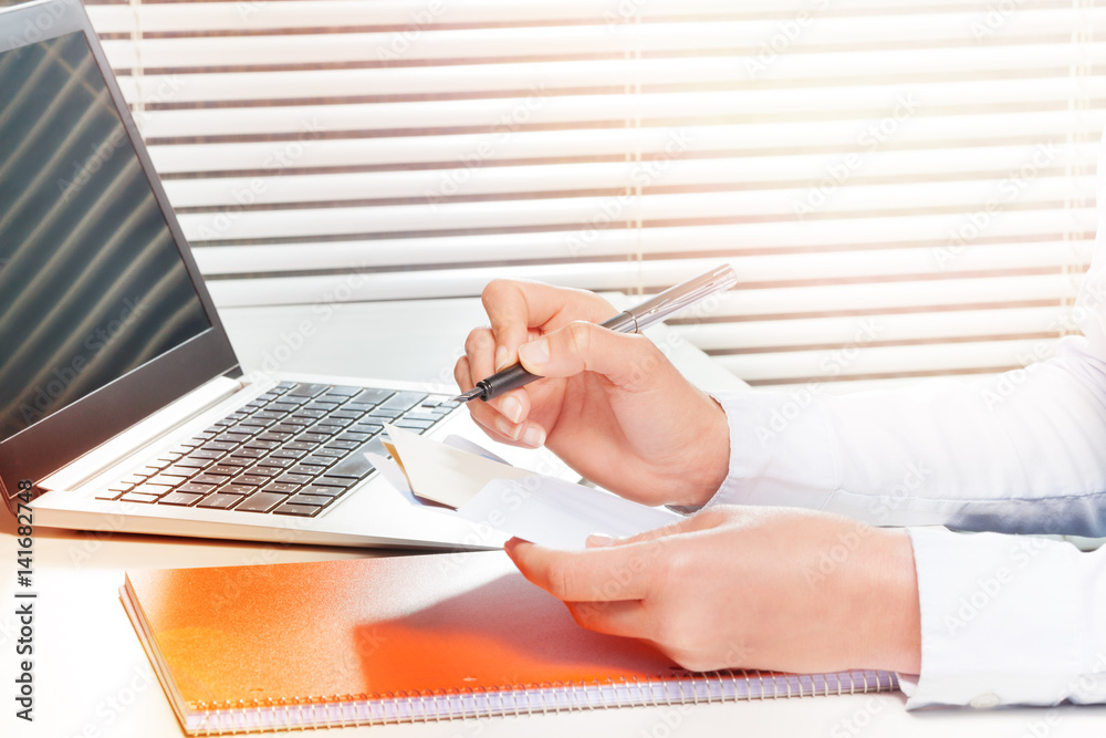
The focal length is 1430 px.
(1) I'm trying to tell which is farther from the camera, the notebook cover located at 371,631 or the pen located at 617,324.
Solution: The pen is more distant.
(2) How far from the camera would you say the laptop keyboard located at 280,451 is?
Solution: The depth is 605 mm.
